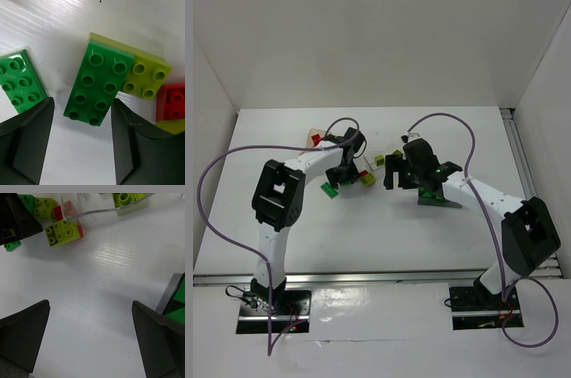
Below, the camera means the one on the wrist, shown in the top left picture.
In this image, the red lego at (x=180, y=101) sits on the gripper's right.
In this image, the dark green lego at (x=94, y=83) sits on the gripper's right.
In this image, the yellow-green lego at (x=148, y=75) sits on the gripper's right.
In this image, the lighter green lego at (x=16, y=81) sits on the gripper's left.
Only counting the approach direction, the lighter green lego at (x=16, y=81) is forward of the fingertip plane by 1.0 centimeters.
